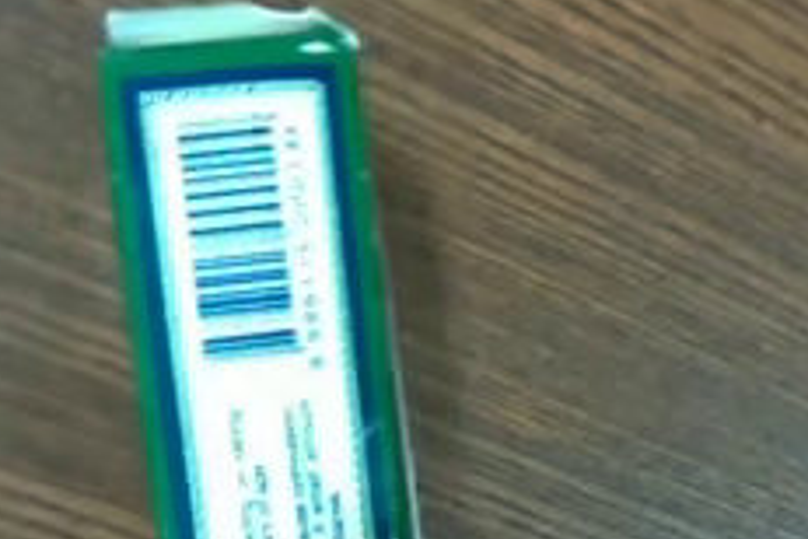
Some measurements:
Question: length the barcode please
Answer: I'd say 2.3 centimeters.

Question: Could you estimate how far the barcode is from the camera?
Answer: Somewhere near 10.9 centimeters.

